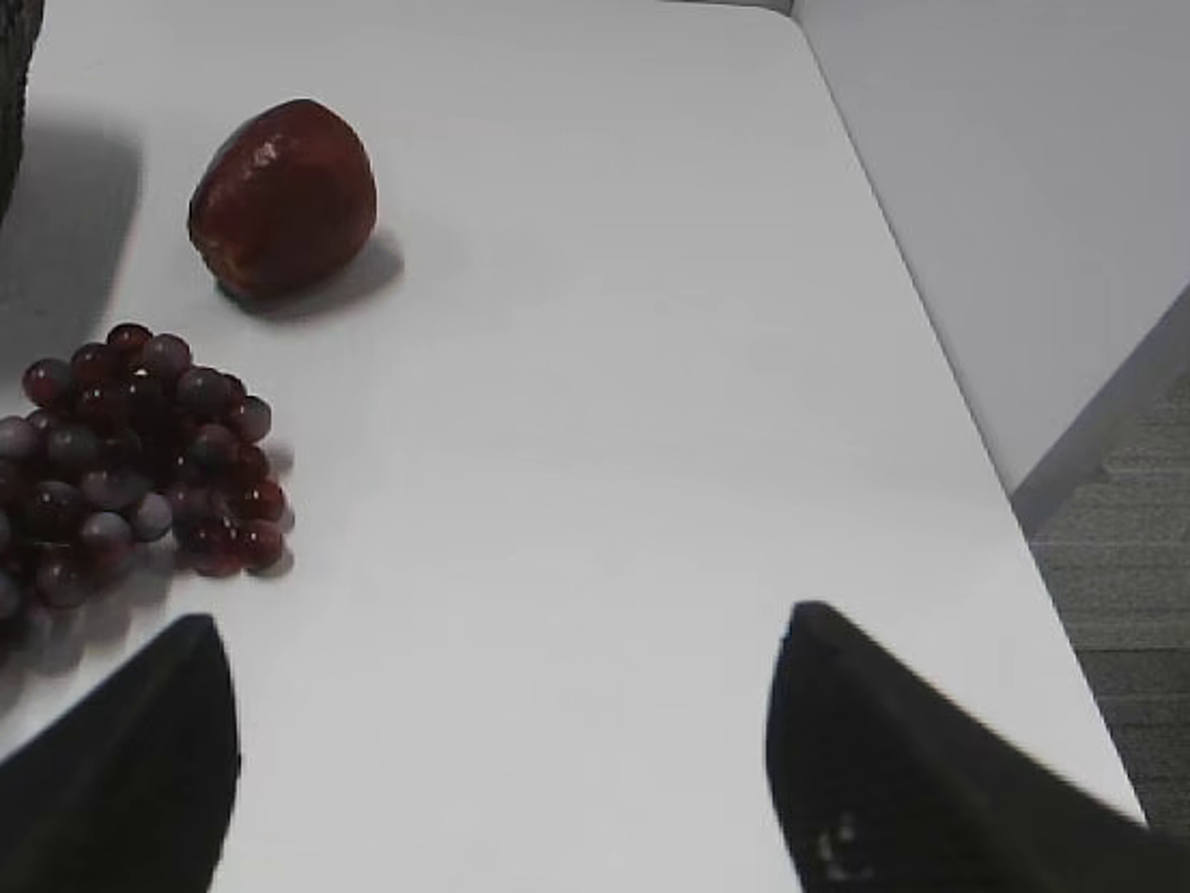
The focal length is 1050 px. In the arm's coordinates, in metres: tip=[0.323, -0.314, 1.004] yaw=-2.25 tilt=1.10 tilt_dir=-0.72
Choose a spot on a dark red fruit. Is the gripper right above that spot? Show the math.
Dark red fruit: pixel (282, 194)
Spot straight below the gripper: below the picture
Offset right in the picture ≈ -0.075 m
Offset up in the picture ≈ 0.322 m
Picture right, in the arm's axes = (cos(yaw), sin(yaw)) = (cos(-2.25), sin(-2.25)) = (-0.628, -0.778)
Picture up, in the arm's axes = (-sin(yaw), cos(yaw)) = (0.778, -0.628)
Move = offset right × picture right + offset up × picture up = -0.075 × (-0.628, -0.778) + 0.322 × (0.778, -0.628) = (0.298, -0.144) m
New position = tip + move = (0.323, -0.314) + (0.298, -0.144) = (0.621, -0.458) m
Distance to move = √(0.298² + (-0.144)²) = 0.331 m
Lined up (within 0.02 m)? 0.331 ≥ 0.02, so no
